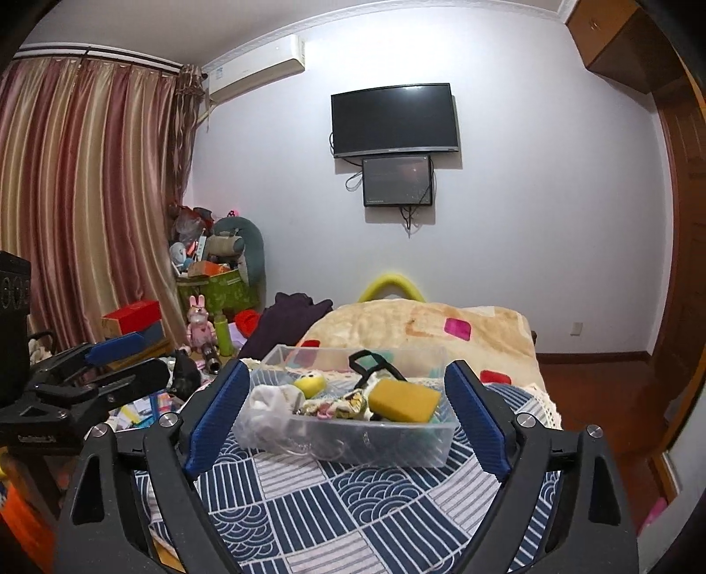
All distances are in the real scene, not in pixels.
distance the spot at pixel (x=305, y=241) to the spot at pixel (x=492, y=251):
117 cm
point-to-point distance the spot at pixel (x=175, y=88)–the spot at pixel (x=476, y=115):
226 cm
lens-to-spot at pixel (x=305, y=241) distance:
176 cm
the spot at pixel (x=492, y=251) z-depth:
139 cm
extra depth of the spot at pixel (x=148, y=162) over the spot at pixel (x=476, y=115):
20 cm
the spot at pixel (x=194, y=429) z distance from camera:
7 cm
